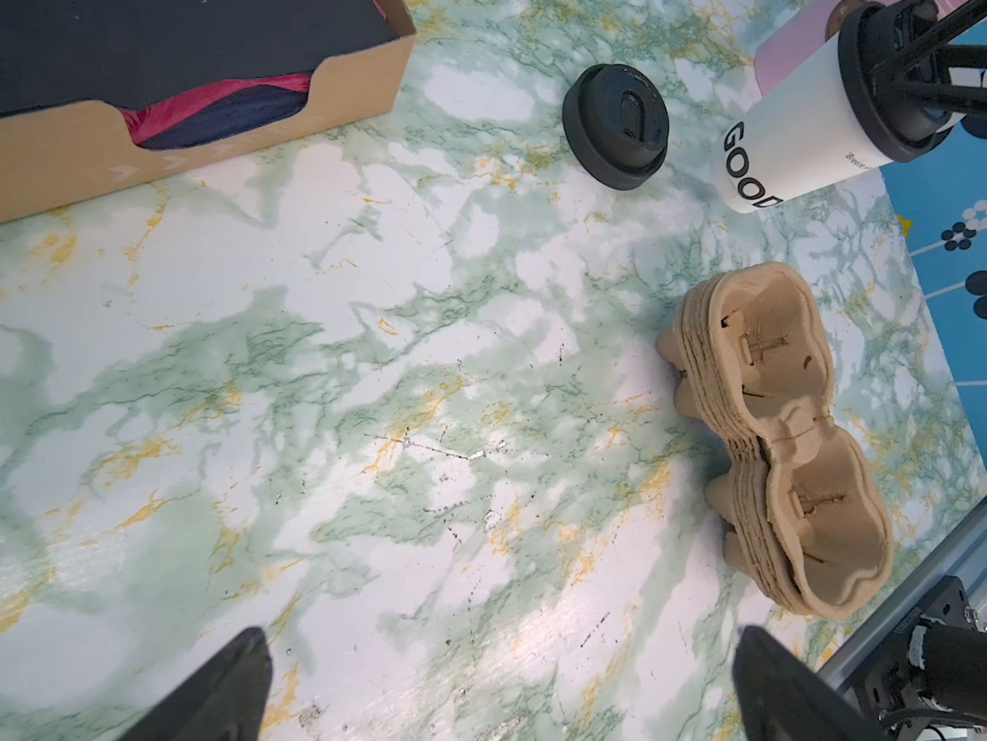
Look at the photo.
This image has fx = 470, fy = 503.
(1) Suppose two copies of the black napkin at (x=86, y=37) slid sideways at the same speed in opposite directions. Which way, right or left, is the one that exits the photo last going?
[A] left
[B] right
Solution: B
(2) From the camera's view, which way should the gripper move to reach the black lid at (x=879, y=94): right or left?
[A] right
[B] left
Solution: A
